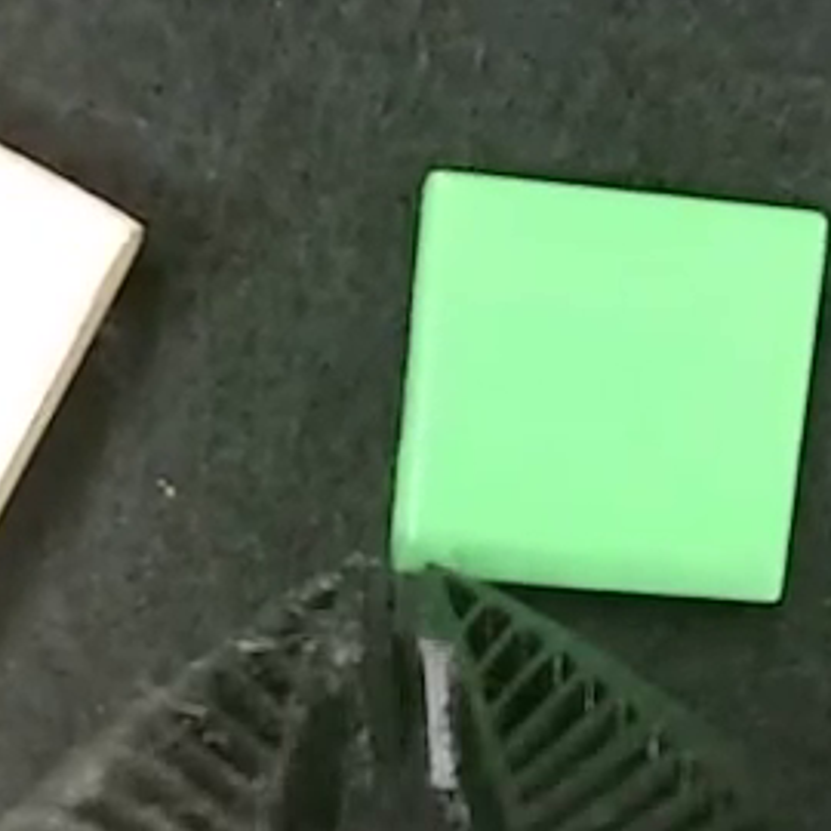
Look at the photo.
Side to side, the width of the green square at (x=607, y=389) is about 4 cm.
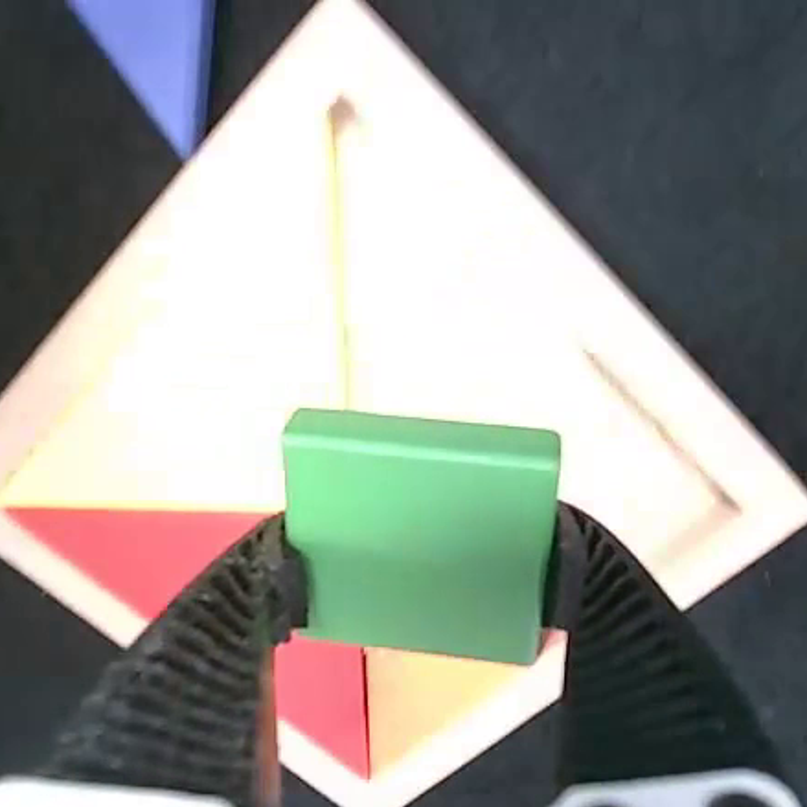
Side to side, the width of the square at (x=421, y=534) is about 4 cm.
